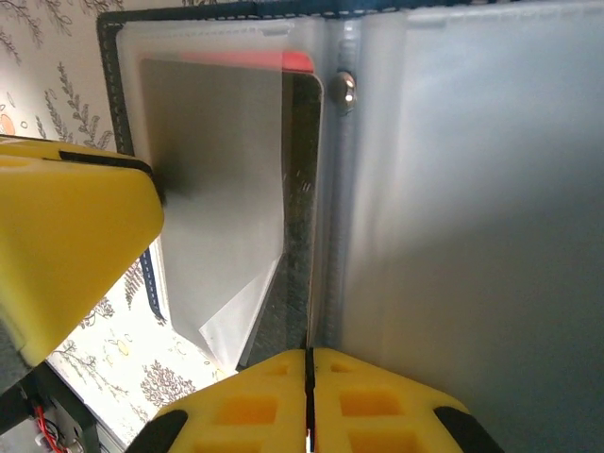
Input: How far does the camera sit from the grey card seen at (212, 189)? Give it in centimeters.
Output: I'd say 10.1 centimetres.
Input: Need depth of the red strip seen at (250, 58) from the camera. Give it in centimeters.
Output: Around 7.9 centimetres.
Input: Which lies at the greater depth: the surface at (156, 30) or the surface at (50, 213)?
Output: The surface at (156, 30), it's more distant.
